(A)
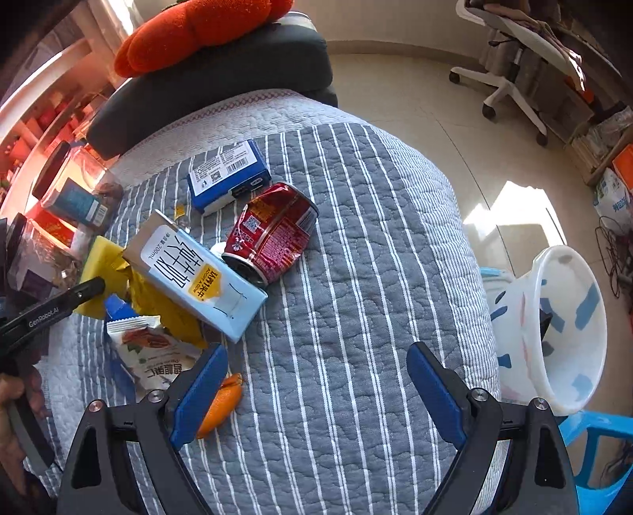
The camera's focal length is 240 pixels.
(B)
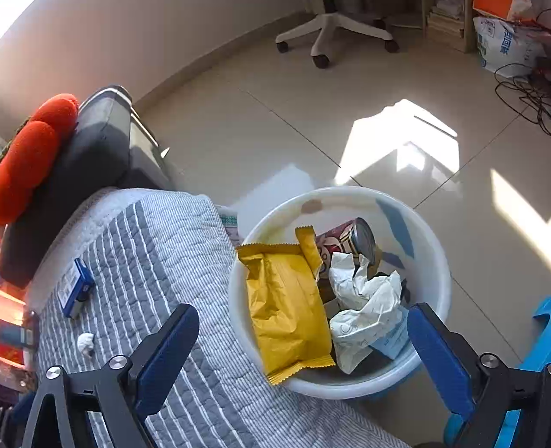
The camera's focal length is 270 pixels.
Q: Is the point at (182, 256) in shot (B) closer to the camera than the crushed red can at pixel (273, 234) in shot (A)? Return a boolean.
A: False
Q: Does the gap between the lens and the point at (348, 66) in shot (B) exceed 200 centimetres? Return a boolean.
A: False
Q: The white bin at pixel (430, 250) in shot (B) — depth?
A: Around 19.6 centimetres
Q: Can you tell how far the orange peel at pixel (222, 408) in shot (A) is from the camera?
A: Around 17.4 centimetres
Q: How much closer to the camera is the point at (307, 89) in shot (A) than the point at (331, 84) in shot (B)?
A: 50.9 centimetres
